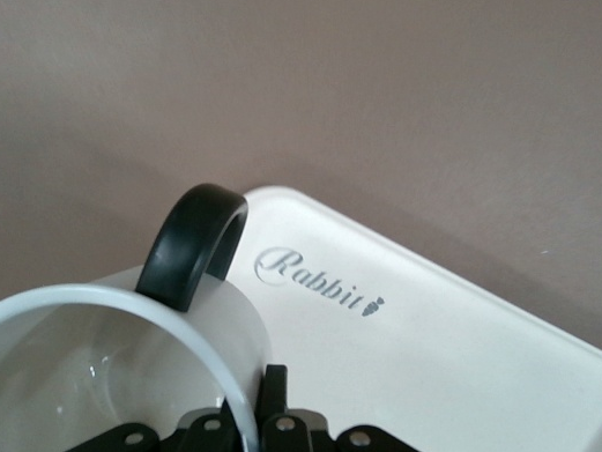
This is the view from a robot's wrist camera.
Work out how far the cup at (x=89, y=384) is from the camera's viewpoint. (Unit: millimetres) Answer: around 158mm
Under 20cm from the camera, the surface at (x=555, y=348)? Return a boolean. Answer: false
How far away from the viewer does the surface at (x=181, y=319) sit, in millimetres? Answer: around 112mm
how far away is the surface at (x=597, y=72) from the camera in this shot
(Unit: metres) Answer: around 0.28m
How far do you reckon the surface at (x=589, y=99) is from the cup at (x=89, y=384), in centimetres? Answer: around 31cm
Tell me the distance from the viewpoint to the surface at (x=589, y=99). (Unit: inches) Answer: around 11in
